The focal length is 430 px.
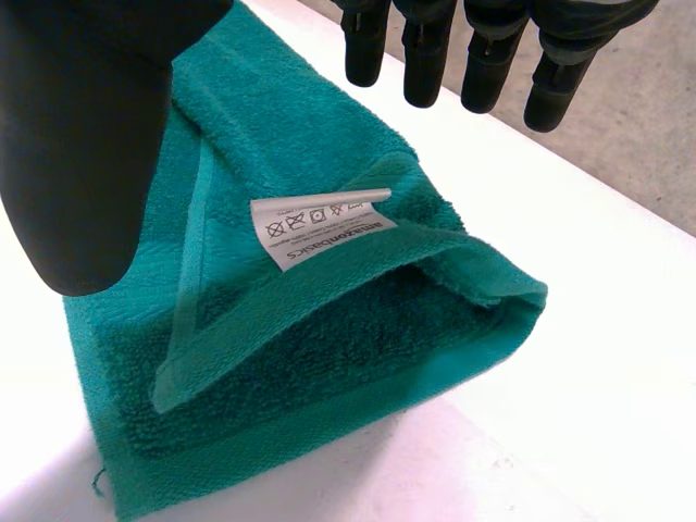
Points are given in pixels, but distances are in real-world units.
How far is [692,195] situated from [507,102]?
0.871 feet

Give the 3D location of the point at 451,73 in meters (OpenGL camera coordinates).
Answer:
(0.164, 0.281, -0.650)

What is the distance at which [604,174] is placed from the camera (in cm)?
58.8

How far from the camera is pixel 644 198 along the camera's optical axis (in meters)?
0.570

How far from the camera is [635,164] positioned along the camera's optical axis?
56.4cm

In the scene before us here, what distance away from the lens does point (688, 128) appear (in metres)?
0.521

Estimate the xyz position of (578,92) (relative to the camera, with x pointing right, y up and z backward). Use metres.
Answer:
(0.316, 0.222, -0.573)

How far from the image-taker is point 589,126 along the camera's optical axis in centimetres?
57.9

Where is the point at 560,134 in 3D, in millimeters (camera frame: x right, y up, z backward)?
(306, 174, -602)

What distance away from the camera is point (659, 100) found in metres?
0.527

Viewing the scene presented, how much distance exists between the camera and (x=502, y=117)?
0.637 meters

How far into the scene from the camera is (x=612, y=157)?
1.890ft

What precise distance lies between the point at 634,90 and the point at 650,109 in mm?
31

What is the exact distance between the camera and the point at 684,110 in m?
0.517
